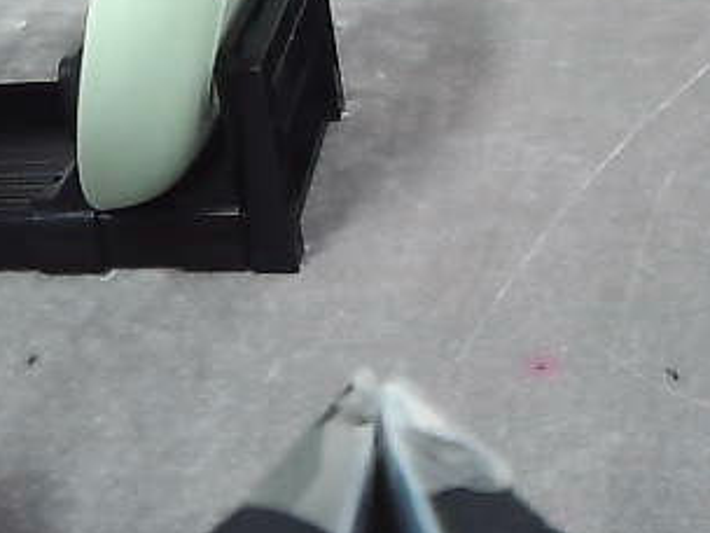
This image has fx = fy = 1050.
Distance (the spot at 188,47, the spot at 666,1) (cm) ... 29.0
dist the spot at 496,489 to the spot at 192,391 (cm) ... 22.7
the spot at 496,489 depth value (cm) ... 10.2
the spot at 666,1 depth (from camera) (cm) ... 49.5
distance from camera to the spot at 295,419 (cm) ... 30.5
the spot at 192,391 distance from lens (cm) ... 31.9
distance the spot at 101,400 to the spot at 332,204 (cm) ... 11.6
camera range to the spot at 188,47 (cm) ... 29.2
